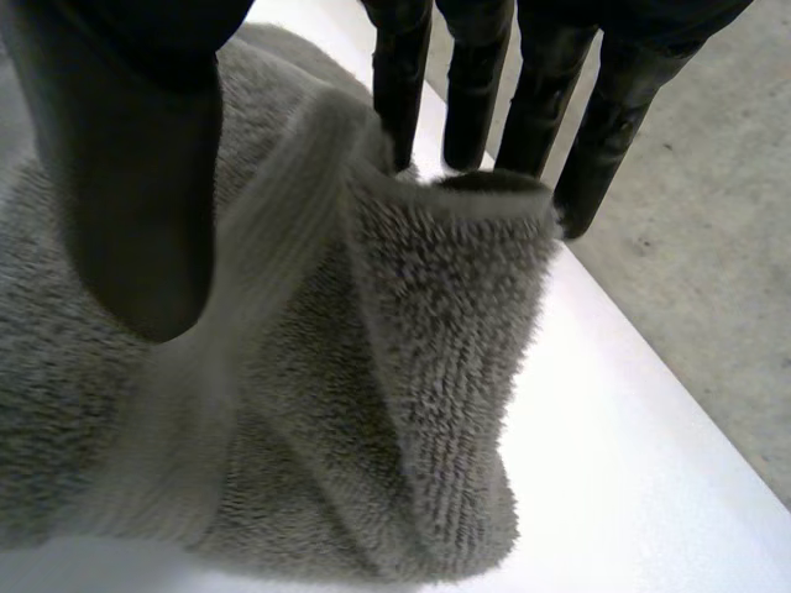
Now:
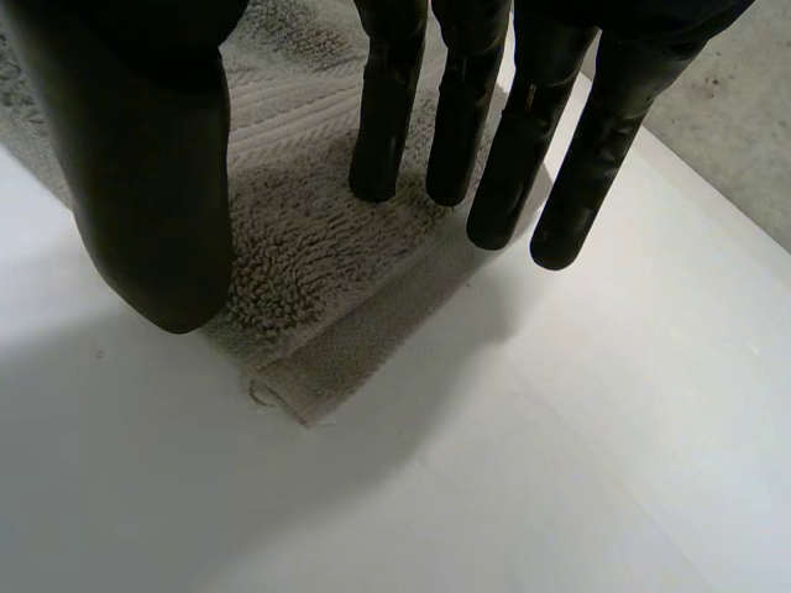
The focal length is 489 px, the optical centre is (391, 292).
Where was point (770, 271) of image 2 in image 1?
[678, 421]
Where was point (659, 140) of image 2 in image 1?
[597, 282]
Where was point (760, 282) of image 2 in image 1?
[669, 433]
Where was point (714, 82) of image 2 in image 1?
[646, 243]
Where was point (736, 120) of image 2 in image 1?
[661, 279]
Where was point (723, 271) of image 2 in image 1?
[638, 423]
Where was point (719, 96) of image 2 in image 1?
[649, 256]
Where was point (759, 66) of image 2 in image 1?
[682, 239]
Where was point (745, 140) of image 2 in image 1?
[668, 297]
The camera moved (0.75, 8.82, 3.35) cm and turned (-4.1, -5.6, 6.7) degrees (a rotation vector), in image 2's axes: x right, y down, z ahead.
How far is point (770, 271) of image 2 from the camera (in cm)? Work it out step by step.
Same point in image 1: (678, 421)
Lens distortion: small
With the camera's turn undone = (678, 421) rotated by (4.1, 5.6, -6.7) degrees = (754, 353)
Shift in y = 353 - 271 = 82 px
Pixels from centre = 353 - 292 = 61 px
Depth = (focal length * move down - pixels from centre * move ahead) / shift = (489 * 8.82 - 61 * 3.35) / 82 = (4312.98 - 204.35) / 82 = 4108.63 / 82 = 50.1 cm
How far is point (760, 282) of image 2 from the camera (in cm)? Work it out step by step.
Same point in image 1: (669, 433)
Lens distortion: small
With the camera's turn undone = (669, 433) rotated by (4.1, 5.6, -6.7) degrees = (745, 366)
Shift in y = 366 - 282 = 84 px
Pixels from centre = 366 - 292 = 74 px
Depth = (focal length * move down - pixels from centre * move ahead) / shift = (489 * 8.82 - 74 * 3.35) / 84 = (4312.98 - 247.9) / 84 = 4065.08 / 84 = 48.4 cm
